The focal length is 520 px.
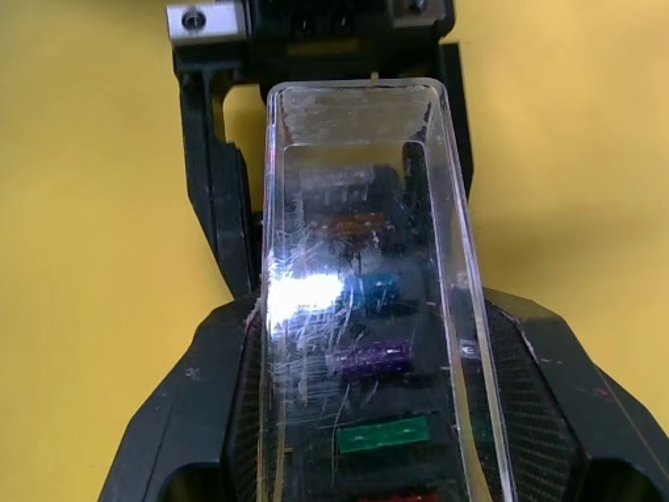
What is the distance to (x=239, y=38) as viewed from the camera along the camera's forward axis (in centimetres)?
12.6

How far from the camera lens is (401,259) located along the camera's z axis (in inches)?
3.95

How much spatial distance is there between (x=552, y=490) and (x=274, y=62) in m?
0.11

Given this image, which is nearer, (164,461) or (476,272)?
(164,461)

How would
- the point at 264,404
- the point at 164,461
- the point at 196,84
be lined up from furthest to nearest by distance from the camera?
the point at 196,84
the point at 264,404
the point at 164,461

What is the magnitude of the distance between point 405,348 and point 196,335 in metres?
0.04

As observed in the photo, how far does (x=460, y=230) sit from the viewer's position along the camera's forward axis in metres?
0.10

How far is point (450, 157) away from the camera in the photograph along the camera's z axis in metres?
0.11

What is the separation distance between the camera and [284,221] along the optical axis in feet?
0.34

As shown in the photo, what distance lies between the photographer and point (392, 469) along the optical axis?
8.3 cm

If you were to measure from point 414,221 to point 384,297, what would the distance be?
0.74 inches

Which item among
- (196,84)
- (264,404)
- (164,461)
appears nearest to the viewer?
(164,461)

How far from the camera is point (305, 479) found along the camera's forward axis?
0.268 ft

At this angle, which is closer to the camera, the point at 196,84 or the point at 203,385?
the point at 203,385

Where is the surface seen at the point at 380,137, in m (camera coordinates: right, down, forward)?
(0.010, -0.025, 0.113)

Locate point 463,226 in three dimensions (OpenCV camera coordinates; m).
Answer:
(0.025, -0.005, 0.101)

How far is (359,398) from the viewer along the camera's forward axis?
8.7 cm

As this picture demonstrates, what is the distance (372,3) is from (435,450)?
10.0cm

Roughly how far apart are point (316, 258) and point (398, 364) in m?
0.03

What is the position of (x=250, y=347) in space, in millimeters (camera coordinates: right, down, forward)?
(-13, 14, 76)

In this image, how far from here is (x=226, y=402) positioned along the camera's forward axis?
62 millimetres

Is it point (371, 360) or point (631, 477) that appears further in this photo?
point (371, 360)
